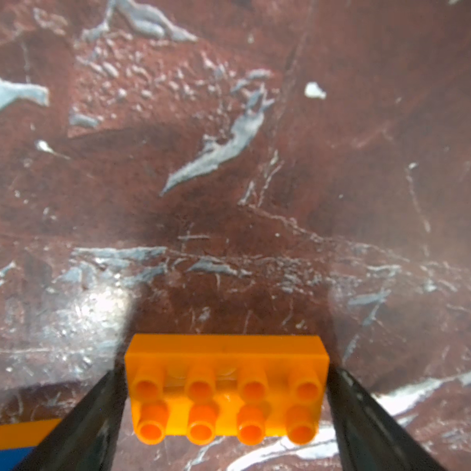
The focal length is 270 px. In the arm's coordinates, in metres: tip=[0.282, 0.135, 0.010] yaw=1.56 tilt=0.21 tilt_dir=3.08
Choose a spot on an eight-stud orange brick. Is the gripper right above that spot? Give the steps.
Eight-stud orange brick: pixel (227, 391)
Where the gripper would land: (226, 382)
Gap right in the image ≈ 0.000 m
Gap up in the image ≈ 0.006 m (measured parallel to the ground, though from here the point appears below the landing spot)
Image right, in the arm's axes = (cos(yaw), sin(yaw)) = (cos(1.56), sin(1.56)) = (0.011, 1.000)
Image up, in the arm's axes = (-sin(yaw), cos(yaw)) = (-1.000, 0.011)
Move = gap right * image right + gap up * image up = 0.000 * (0.011, 1.000) + 0.006 * (-1.000, 0.011) = (-0.006, 0.000) m
Target = tip + move = (0.282, 0.135) + (-0.006, 0.000) = (0.276, 0.135) m
Length of the move = sqrt((-0.006)^2 + 0.000^2) = 0.006 m
Lined up (within 0.02 m)? 0.006 < 0.02, so yes
